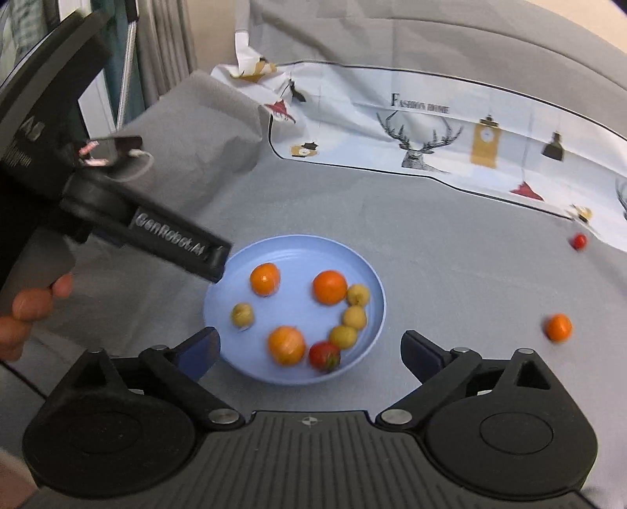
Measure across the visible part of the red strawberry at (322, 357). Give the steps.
True span ≈ 3.0 cm
Opposite edges: (308, 357), (340, 357)
Span in the image = 340 - 308 = 32 px
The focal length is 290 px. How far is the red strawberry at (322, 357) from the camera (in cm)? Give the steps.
Depth = focal length · true span / span in the image = 290 · 3.0 / 32 = 27.2 cm
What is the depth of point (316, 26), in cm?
48.2
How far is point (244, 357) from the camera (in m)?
0.28
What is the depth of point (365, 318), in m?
0.29
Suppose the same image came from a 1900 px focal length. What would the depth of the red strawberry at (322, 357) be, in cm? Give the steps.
Depth = focal length · true span / span in the image = 1900 · 3.0 / 32 = 178.1 cm
